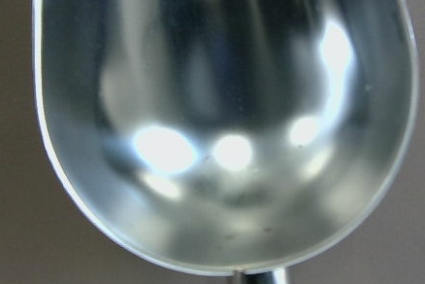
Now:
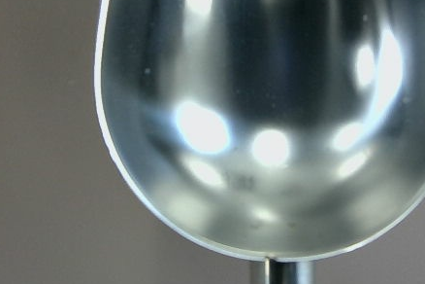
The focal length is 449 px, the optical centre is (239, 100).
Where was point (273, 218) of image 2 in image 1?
moved
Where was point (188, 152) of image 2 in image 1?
moved
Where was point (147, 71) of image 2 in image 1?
moved
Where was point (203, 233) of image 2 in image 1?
moved
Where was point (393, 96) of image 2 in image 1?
moved
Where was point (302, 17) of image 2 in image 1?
moved
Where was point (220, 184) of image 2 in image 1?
moved
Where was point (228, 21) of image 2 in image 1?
moved
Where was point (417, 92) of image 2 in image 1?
moved
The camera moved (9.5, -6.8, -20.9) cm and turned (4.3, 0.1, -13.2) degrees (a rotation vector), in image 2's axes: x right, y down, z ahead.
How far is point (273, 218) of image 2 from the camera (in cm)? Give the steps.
In image 1: it moved, so can't triangulate
Depth ≈ 10.5 cm
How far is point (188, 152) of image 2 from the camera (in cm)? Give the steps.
In image 1: it moved, so can't triangulate
Depth ≈ 11.2 cm
